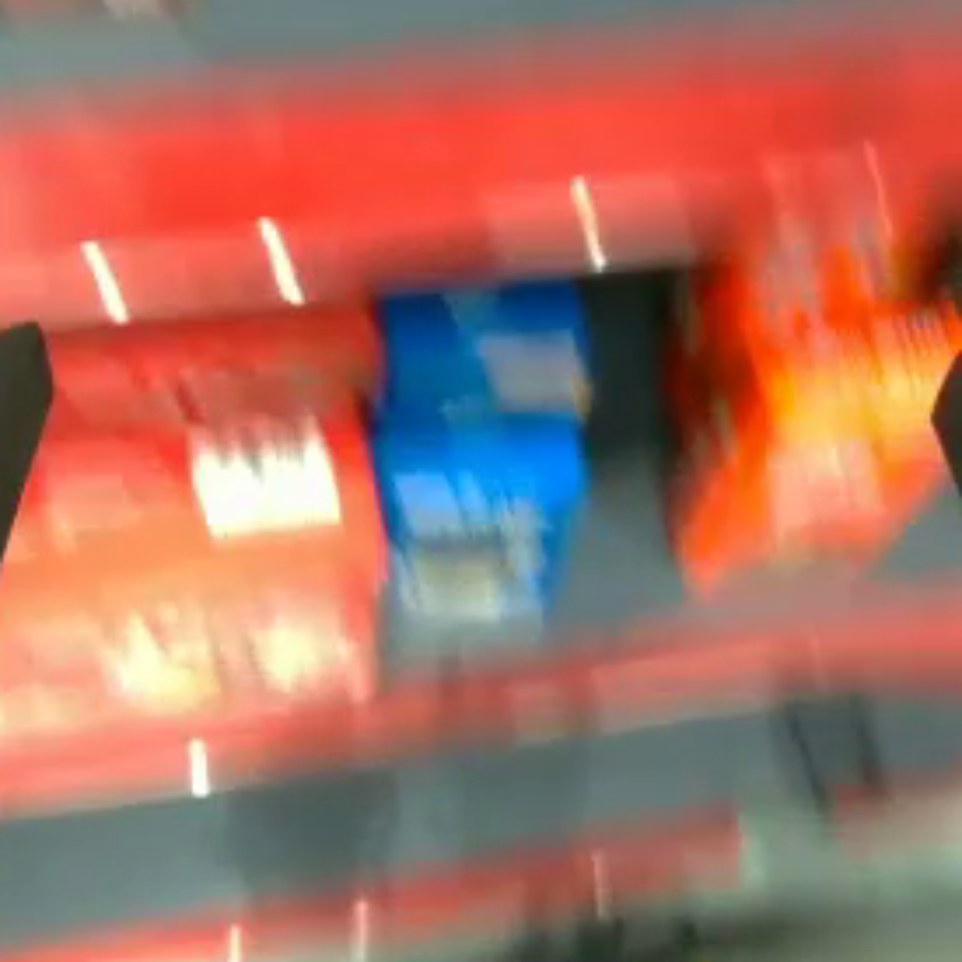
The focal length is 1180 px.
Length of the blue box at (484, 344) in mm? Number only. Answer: 95
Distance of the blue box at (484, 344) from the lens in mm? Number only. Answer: 557
